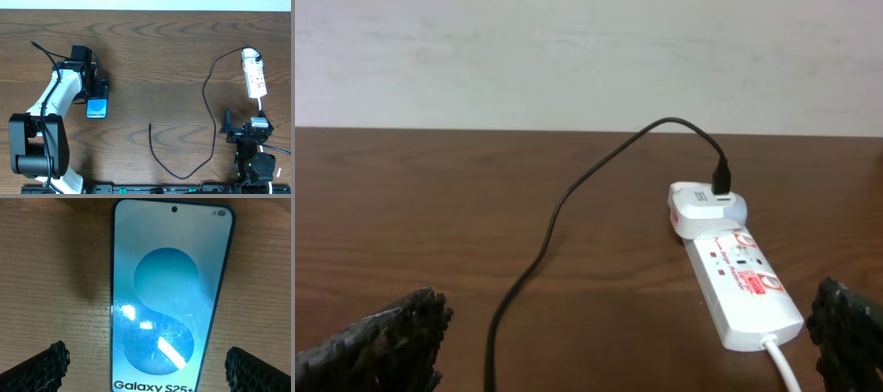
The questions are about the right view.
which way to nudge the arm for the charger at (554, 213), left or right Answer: left
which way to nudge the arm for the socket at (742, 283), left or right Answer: right
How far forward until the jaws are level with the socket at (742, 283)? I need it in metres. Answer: around 0.167 m
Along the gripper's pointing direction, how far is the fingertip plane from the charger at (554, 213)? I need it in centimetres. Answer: around 27.5 cm
